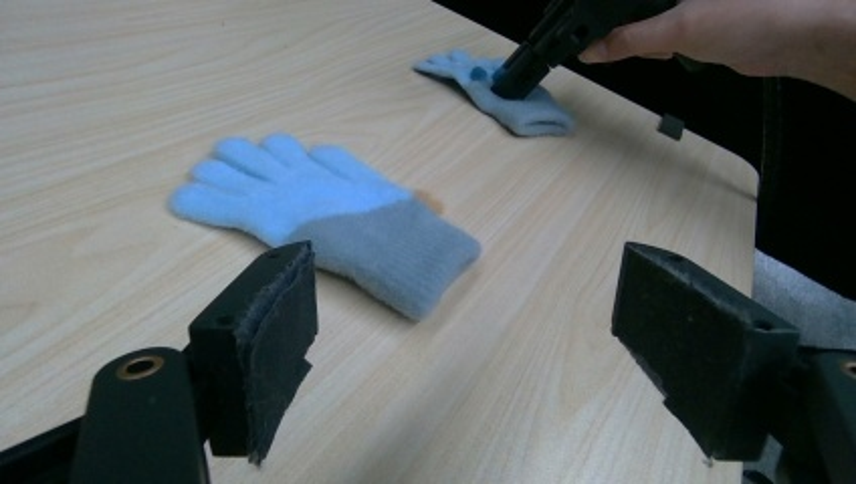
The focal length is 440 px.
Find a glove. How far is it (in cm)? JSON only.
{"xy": [275, 190], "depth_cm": 20.1}
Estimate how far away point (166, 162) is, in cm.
20.8
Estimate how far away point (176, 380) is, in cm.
6.0
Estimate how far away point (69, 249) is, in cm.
16.4
